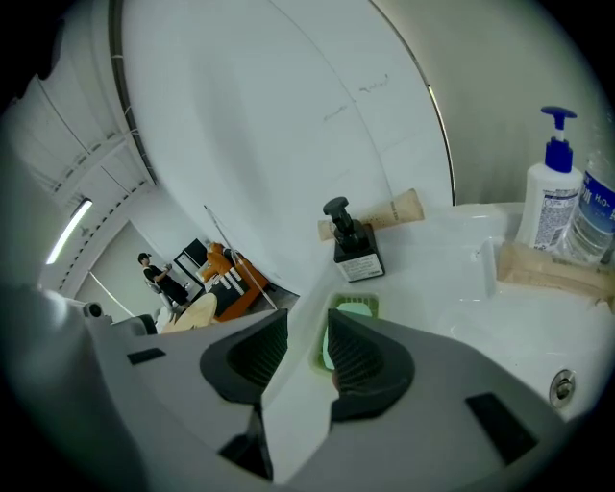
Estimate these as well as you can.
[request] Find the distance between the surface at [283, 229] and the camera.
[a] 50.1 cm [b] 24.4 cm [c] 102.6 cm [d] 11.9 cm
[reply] [a]
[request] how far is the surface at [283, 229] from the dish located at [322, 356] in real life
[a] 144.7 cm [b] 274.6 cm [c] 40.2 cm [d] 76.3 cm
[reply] [c]
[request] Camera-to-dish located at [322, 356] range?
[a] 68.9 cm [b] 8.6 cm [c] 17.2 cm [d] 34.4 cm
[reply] [c]
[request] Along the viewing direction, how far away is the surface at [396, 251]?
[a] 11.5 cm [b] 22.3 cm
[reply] [b]
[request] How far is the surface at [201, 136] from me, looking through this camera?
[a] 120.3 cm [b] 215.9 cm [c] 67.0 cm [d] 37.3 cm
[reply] [d]
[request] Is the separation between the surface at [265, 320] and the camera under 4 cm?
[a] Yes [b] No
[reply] [b]
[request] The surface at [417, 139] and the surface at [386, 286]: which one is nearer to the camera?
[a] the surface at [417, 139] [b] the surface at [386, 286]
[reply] [a]
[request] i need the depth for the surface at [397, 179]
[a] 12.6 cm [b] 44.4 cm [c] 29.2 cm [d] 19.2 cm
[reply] [d]
